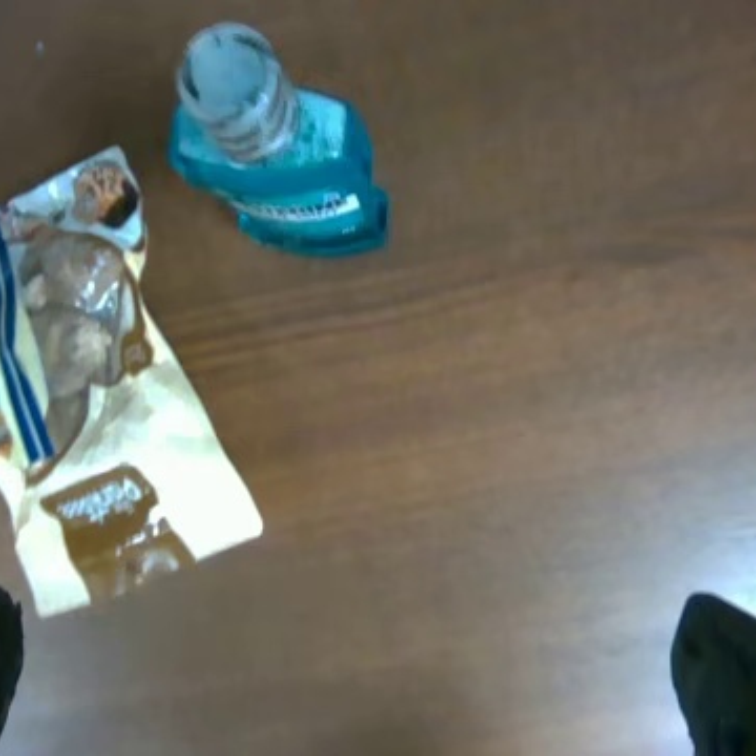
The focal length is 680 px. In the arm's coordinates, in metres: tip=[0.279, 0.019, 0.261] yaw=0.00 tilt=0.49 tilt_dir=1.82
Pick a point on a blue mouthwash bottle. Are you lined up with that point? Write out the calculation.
Blue mouthwash bottle: pixel (269, 143)
Spot straight below the gripper: (414, 464)
Offset right in the picture ~ -0.043 m
Offset up in the picture ~ 0.119 m
Picture right, in the arm's axes = (cos(yaw), sin(yaw)) = (cos(0.00), sin(0.00)) = (1.000, 0.000)
Picture up, in the arm's axes = (-sin(yaw), cos(yaw)) = (0.000, 1.000)
Move = offset right * picture right + offset up * picture up = -0.043 * (1.000, 0.000) + 0.119 * (0.000, 1.000) = (-0.043, 0.119) m
New position = tip + move = (0.279, 0.019) + (-0.043, 0.119) = (0.236, 0.138) m
Distance to move = sqrt((-0.043)**2 + 0.119**2) = 0.127 m
Lined up (within 0.02 m)? 0.127 >= 0.02, so no
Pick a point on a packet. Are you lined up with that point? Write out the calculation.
Packet: pixel (133, 505)
Spot straight below the gripper: (414, 464)
Offset right in the picture ~ -0.142 m
Offset up in the picture ~ -0.021 m
Picture right, in the arm's axes = (cos(yaw), sin(yaw)) = (cos(0.00), sin(0.00)) = (1.000, 0.000)
Picture up, in the arm's axes = (-sin(yaw), cos(yaw)) = (0.000, 1.000)
Move = offset right * picture right + offset up * picture up = -0.142 * (1.000, 0.000) + (-0.021) * (0.000, 1.000) = (-0.142, -0.021) m
New position = tip + move = (0.279, 0.019) + (-0.142, -0.021) = (0.137, -0.002) m
Distance to move = sqrt((-0.142)**2 + (-0.021)**2) = 0.144 m
Lined up (within 0.02 m)? 0.144 >= 0.02, so no
